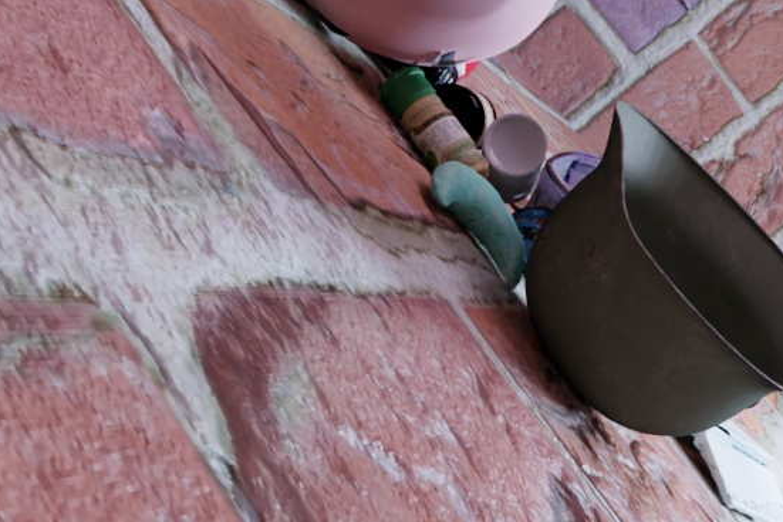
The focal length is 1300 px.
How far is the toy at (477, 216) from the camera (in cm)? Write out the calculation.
Endpoints: (436, 166), (524, 269)
Physical size: about 10.0 cm
Size in pixels = sqrt((524 - 436)^2 + (269 - 166)^2) = 135 px
Depth = focal length * physical size / size in pixels = 1300 * 10.0 / 135 = 96.3 cm
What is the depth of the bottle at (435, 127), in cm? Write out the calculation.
Endpoints: (401, 68), (483, 176)
Physical size: about 10.9 cm
Size in pixels = sqrt((483 - 401)^2 + (176 - 68)^2) = 136 px
Depth = focal length * physical size / size in pixels = 1300 * 10.9 / 136 = 104.2 cm
